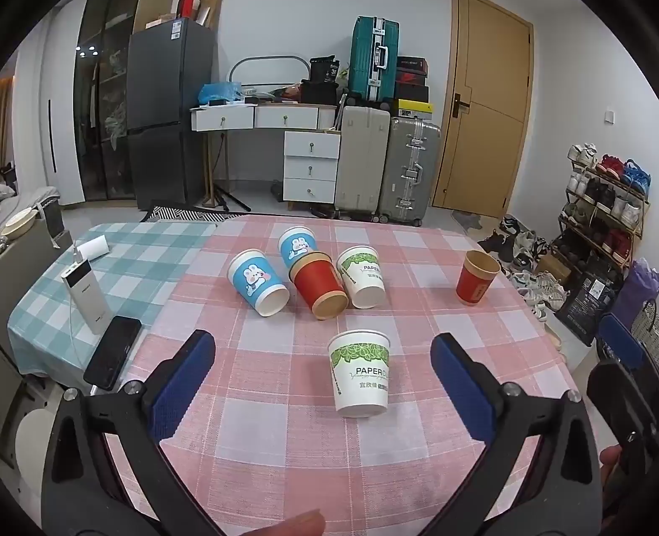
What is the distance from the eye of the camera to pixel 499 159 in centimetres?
228.7

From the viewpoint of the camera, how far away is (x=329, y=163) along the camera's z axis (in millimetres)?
1735

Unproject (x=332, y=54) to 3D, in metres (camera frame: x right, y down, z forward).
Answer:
(0.035, -1.826, 1.665)

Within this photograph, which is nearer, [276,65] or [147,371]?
[147,371]

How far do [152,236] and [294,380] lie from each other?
780 mm

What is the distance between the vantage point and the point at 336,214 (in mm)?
1956

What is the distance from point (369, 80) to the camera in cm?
141.4

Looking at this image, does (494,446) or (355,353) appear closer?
(494,446)

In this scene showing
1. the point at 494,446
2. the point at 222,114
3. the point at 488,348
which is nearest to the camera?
the point at 494,446

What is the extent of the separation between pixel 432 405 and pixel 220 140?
8.360ft

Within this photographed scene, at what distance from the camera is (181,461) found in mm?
194

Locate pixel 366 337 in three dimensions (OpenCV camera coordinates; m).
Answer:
(0.043, 0.080, 0.292)

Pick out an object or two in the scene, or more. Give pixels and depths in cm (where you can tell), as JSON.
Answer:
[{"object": "rack", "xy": [599, 206]}, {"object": "power bank", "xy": [85, 297]}, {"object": "red cup", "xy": [321, 285], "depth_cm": 39.3}, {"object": "phone", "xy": [112, 351], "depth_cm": 36.4}, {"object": "white roll", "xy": [93, 248]}, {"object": "green leaf band", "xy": [360, 353]}]

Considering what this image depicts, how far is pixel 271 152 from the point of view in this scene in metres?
2.20

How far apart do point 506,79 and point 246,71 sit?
271.5 centimetres

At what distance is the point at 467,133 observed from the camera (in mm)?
2136

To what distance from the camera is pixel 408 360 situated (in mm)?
352

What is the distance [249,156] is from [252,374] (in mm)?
2339
